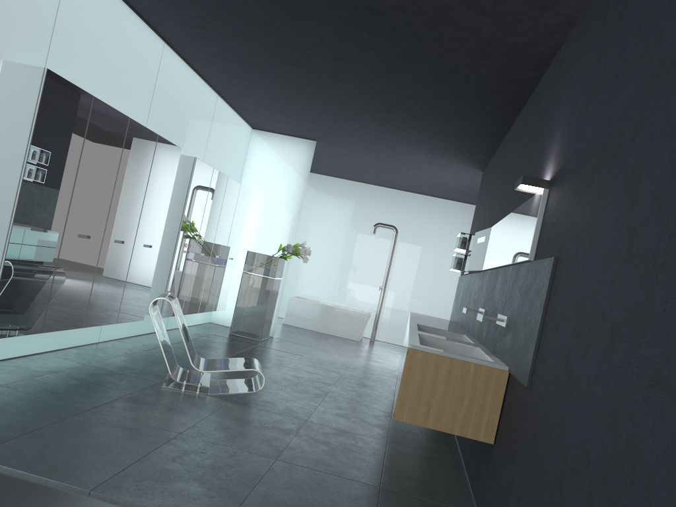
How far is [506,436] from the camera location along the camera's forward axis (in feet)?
12.6

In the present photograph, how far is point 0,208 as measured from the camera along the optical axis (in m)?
4.66

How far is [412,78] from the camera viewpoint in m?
6.58

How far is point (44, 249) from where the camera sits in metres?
5.11

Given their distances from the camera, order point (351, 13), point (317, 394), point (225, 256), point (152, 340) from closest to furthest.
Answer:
point (351, 13) → point (317, 394) → point (152, 340) → point (225, 256)

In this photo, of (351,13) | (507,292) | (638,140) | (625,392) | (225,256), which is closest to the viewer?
(625,392)

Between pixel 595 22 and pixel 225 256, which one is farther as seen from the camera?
pixel 225 256

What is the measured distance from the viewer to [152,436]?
4.34 meters

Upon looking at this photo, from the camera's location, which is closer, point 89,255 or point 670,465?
point 670,465

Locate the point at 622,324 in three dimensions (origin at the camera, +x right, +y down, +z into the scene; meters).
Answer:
(1.09, 0.22, 2.24)

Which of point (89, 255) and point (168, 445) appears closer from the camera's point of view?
point (168, 445)

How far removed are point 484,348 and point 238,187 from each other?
5.79m

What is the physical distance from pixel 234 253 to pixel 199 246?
175cm

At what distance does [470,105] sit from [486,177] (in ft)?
8.72

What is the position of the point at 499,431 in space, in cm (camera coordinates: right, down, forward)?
(113, 116, 411)

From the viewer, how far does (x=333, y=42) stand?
6046mm

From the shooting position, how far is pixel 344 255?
14692 mm

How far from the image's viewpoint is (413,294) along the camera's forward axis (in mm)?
14450

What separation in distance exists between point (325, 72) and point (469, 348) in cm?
374

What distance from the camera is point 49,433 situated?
396 cm

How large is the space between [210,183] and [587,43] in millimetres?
5804

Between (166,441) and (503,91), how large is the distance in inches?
192

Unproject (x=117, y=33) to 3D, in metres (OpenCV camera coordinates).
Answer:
(-2.32, -2.46, 6.17)
